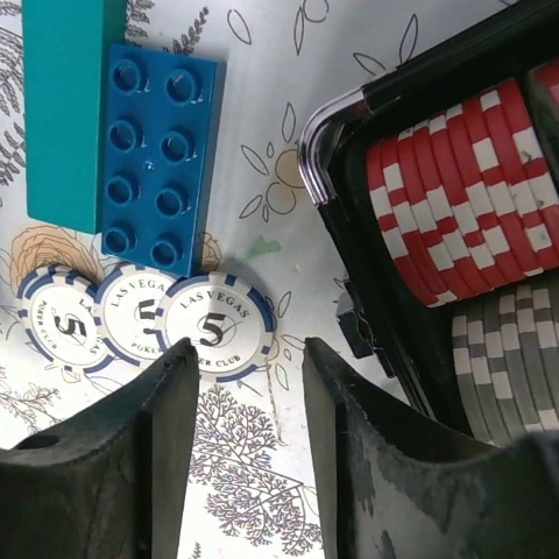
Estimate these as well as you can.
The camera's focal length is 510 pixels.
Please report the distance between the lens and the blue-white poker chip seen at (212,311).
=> 165 millimetres
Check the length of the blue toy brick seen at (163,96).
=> 62 millimetres
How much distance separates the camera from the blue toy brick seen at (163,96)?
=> 136 millimetres
